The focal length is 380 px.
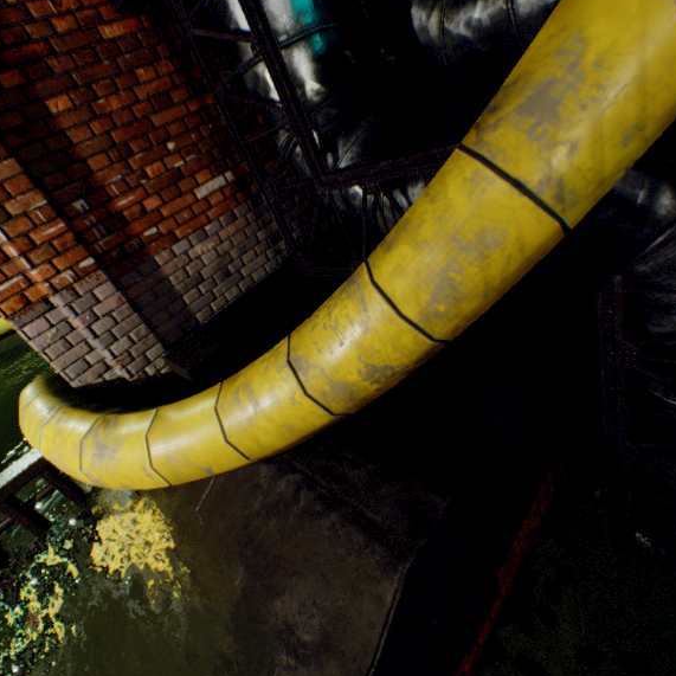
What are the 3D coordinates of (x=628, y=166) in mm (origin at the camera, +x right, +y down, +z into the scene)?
(795, -472, 1041)

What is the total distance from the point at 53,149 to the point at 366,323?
8.07 ft

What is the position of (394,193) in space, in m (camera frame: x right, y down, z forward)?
(0.31, -0.79, 2.04)

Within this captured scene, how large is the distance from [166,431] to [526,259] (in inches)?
64.1

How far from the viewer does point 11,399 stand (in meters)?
6.50

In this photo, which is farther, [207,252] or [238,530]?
[207,252]

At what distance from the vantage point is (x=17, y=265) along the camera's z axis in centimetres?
236

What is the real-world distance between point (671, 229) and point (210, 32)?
2.37 m

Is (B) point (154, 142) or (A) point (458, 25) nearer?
(A) point (458, 25)

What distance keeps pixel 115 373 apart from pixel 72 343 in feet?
1.18

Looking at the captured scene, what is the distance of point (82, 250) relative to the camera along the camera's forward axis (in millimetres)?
2450

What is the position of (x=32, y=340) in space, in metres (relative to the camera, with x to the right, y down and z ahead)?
(-2.02, 0.01, 2.48)

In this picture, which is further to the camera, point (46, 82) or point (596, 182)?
point (46, 82)

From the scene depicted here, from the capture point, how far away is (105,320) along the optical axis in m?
2.61

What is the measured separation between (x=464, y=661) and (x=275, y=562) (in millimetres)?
1328

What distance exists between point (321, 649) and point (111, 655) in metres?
1.30

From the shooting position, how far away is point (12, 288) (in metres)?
2.37

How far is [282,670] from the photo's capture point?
1620 mm

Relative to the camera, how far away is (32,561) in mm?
3047

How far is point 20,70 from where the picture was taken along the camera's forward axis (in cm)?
218

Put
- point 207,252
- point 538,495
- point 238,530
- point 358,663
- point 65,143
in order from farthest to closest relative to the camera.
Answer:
point 207,252, point 538,495, point 65,143, point 238,530, point 358,663

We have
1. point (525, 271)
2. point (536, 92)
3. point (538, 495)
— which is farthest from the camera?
point (538, 495)

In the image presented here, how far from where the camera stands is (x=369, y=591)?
1.54m
